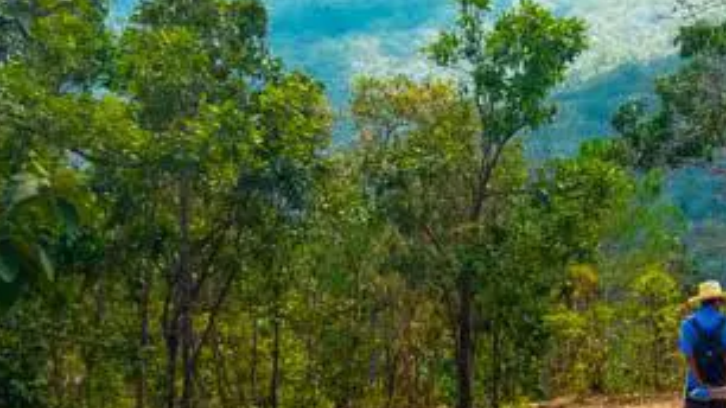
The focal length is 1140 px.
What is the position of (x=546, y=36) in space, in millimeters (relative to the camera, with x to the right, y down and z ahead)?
(2034, -1834, 12637)

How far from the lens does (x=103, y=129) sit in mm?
10176

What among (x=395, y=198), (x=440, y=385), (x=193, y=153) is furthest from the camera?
(x=440, y=385)

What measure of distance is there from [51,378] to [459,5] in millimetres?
6077

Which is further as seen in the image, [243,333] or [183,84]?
[243,333]

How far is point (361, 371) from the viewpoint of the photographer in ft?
46.0

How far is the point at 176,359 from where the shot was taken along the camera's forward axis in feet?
43.1

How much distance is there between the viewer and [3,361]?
11.0 meters

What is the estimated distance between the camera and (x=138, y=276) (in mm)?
12204

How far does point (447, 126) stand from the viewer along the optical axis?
13.6 metres

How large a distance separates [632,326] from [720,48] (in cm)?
816

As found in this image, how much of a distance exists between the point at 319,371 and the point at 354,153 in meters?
2.69

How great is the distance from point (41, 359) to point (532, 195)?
580cm

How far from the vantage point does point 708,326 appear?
9.35 m

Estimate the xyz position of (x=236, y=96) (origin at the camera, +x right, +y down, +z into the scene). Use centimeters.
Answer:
(-128, -109, 1198)

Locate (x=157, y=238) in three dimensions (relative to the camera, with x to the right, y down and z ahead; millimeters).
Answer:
(-2069, 363, 11865)

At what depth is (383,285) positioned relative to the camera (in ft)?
47.8

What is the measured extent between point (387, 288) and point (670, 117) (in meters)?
4.13

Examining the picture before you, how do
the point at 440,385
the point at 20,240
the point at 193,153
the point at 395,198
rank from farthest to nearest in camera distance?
the point at 440,385
the point at 395,198
the point at 193,153
the point at 20,240

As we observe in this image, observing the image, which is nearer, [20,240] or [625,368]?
[20,240]

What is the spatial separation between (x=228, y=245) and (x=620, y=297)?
49.0 feet

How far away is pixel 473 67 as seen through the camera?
13131mm

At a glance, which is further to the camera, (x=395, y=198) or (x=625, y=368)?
(x=625, y=368)
